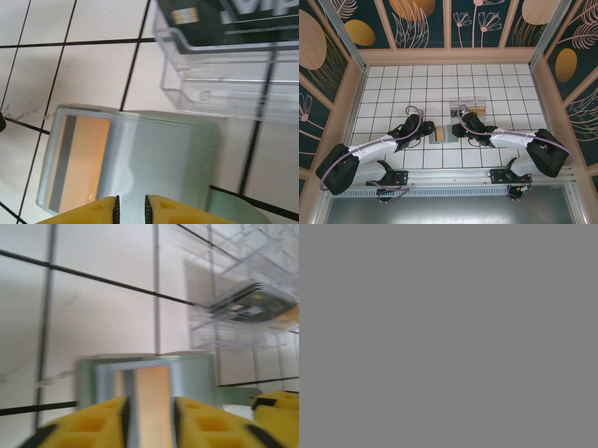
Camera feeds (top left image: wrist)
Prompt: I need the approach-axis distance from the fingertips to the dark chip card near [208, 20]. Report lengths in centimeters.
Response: 4.5 cm

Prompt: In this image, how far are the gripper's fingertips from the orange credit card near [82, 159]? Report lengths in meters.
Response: 0.095 m

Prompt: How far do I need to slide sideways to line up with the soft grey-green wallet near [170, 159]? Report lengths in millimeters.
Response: right 27 mm

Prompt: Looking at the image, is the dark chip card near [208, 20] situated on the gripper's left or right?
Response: right

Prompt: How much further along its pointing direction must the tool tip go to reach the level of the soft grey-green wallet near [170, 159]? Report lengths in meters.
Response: 0.050 m

